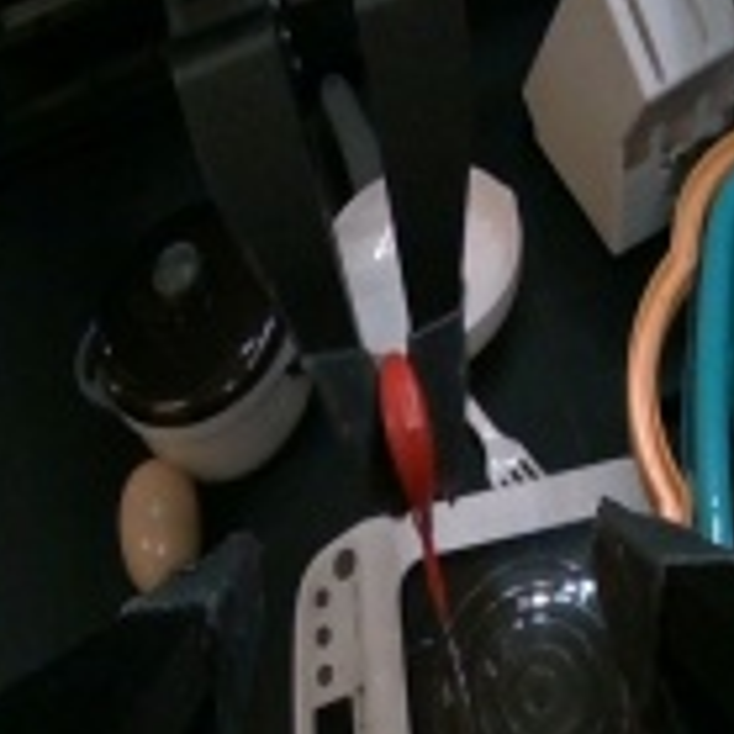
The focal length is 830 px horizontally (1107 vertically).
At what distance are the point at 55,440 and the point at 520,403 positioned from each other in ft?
0.882

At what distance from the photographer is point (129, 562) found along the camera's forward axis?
403 millimetres

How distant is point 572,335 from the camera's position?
0.436 m

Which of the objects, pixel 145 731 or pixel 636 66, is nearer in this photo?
pixel 145 731

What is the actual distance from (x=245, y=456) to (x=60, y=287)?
203 mm

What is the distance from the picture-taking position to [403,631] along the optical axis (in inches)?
14.13

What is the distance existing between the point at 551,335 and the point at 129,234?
11.30 inches

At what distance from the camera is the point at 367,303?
454mm

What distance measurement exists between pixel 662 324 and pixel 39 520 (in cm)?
34.2

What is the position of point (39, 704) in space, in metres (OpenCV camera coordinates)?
(-0.036, 0.028, 0.090)

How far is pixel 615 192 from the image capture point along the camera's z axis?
0.428 m

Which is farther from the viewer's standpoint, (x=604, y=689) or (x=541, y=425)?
(x=541, y=425)

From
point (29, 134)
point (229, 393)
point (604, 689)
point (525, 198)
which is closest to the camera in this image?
point (604, 689)

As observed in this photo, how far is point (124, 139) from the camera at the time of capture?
1.999ft

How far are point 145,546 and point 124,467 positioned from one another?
7.5 centimetres

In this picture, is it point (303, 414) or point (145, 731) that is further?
point (303, 414)

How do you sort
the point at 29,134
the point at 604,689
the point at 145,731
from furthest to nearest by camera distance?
the point at 29,134
the point at 604,689
the point at 145,731

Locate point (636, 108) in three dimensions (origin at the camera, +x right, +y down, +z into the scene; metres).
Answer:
(0.123, -0.088, 0.381)

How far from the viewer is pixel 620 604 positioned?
0.134m

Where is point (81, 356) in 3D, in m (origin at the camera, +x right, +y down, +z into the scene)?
(-0.159, -0.004, 0.468)

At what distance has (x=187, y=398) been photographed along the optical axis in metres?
0.401

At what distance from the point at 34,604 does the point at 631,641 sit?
38.1 centimetres

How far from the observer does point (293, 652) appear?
1.226 feet
